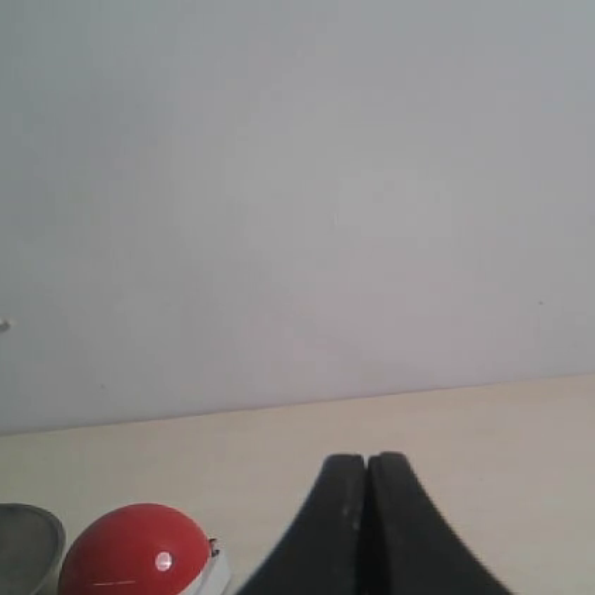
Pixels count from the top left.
Alignment to the red button, two components please: lateral and vertical. (in centimeters) -> Left: 12.7 cm, down: 20.5 cm.
How far is the red button beyond where the jaws currently end, along the gripper axis in centimeters? -> Around 23.7 cm.
